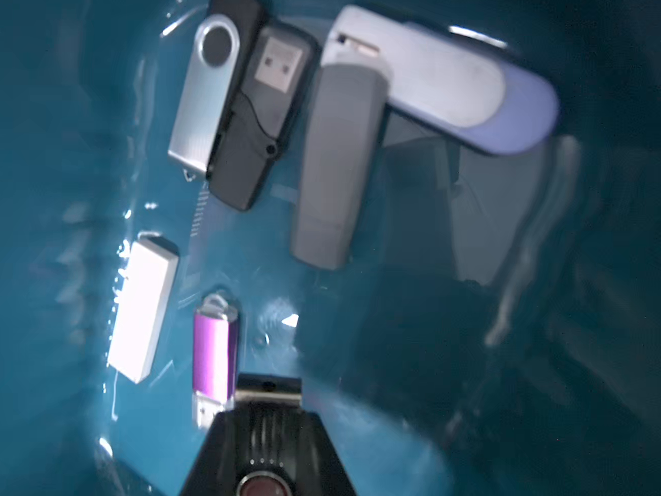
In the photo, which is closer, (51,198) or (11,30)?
(11,30)

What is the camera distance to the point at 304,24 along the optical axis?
0.104m

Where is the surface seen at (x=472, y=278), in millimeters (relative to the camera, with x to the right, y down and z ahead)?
(39, 8, 109)

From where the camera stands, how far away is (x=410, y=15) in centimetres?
10.0

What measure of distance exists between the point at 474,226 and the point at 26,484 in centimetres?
18.9

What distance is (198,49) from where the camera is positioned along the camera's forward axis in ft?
0.338

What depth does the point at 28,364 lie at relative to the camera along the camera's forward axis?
111mm

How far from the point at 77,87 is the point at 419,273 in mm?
126

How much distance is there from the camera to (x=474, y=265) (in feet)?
0.355

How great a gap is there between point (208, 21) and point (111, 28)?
0.122ft

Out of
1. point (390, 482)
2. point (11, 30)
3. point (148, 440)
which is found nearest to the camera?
point (11, 30)

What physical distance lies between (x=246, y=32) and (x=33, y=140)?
0.245 ft

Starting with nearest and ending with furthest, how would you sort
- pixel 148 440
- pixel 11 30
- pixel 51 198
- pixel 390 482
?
pixel 11 30
pixel 51 198
pixel 390 482
pixel 148 440

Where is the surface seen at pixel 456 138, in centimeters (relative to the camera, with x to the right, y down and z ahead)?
(3.4, -2.9, 10.4)

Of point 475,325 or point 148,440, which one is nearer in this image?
point 475,325

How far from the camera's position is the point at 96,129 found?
0.367 feet

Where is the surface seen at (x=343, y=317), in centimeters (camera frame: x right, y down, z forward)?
(0.3, 2.2, 11.9)

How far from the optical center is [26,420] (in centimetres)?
11.6

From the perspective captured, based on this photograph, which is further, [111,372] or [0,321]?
[111,372]

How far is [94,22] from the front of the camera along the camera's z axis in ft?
0.324

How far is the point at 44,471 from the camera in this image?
0.416ft

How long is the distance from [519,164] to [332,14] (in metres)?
0.066

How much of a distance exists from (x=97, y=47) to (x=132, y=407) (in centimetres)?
14.2
